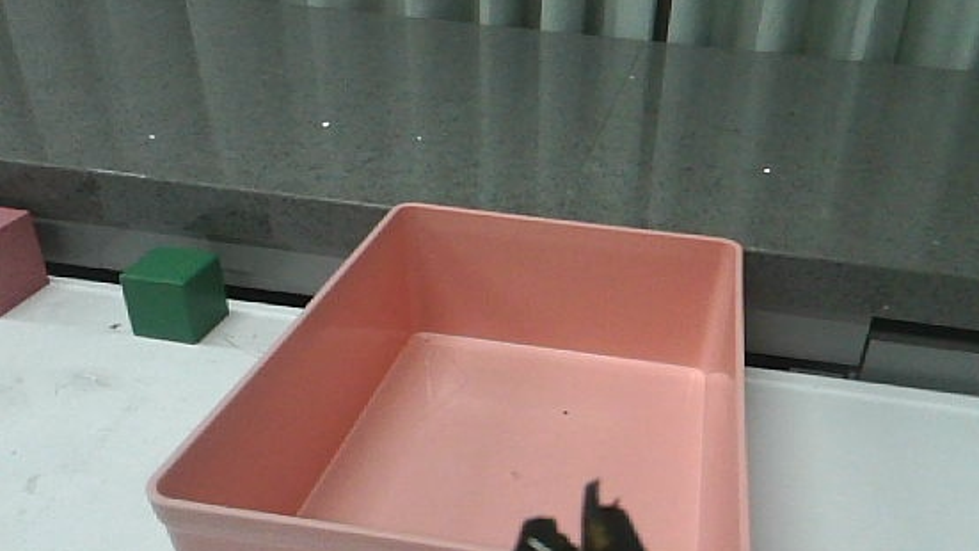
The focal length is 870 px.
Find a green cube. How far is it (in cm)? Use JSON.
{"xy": [173, 290], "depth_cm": 60.6}
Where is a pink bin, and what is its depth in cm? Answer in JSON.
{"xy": [485, 363], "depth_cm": 61.8}
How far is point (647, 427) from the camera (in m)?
0.564
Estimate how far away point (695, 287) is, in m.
0.595
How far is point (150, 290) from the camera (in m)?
0.610
